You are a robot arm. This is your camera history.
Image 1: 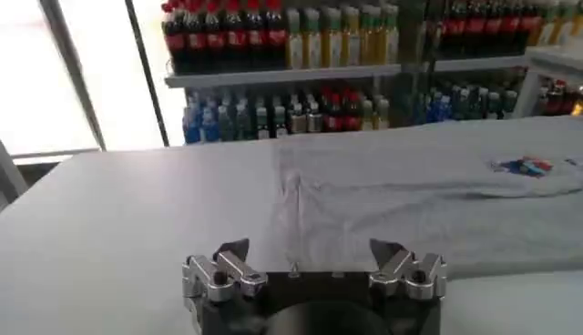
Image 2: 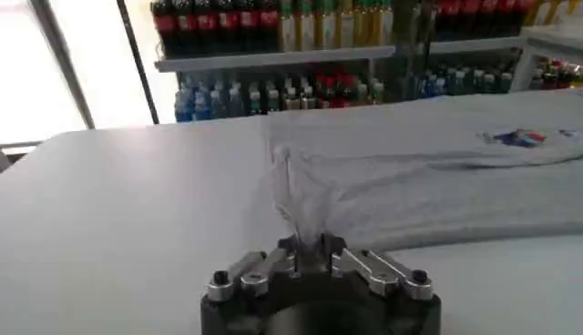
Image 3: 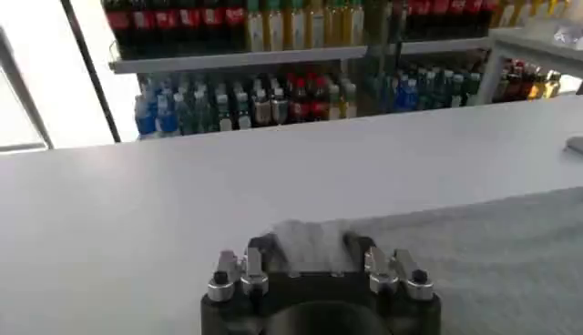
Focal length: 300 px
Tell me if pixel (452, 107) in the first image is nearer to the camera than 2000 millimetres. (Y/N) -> Y.
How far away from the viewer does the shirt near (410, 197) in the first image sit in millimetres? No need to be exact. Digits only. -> 319
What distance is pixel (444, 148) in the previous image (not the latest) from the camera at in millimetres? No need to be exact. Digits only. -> 339
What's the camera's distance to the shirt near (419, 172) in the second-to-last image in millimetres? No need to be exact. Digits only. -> 303
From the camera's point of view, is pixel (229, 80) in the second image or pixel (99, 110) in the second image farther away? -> pixel (99, 110) in the second image
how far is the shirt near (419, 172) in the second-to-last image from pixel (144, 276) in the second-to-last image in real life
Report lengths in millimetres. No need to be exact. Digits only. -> 261
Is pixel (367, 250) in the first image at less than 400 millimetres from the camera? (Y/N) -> Y.
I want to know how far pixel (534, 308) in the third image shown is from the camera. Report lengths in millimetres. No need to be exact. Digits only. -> 186
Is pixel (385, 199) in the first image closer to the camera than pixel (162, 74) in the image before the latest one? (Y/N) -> Y.
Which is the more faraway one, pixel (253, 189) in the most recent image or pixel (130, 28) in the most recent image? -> pixel (130, 28) in the most recent image
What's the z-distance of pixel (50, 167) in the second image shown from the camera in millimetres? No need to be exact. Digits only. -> 341
